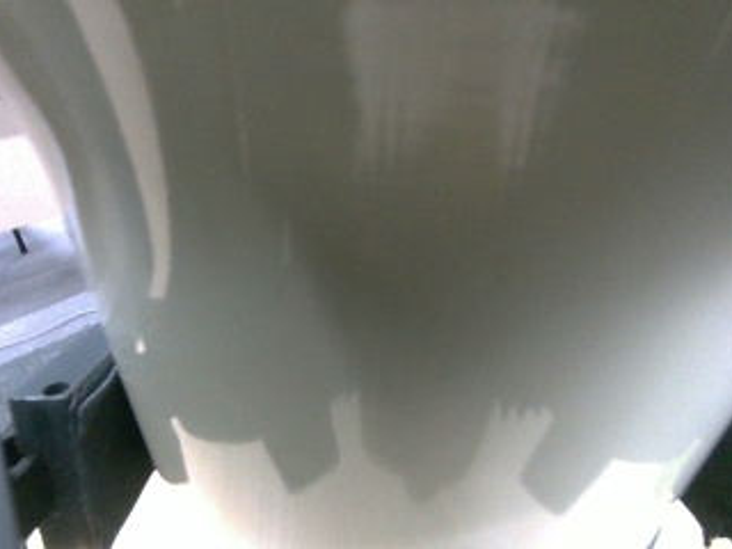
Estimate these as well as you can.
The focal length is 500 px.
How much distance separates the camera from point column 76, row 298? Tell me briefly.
I'd estimate 159 centimetres.
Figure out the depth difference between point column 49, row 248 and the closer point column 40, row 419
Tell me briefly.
That's about 182 centimetres.
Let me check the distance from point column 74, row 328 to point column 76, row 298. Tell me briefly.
My estimate is 17 centimetres.
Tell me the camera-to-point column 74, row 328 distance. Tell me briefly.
Depth: 146 centimetres.
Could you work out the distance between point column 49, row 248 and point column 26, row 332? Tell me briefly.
It's about 56 centimetres.
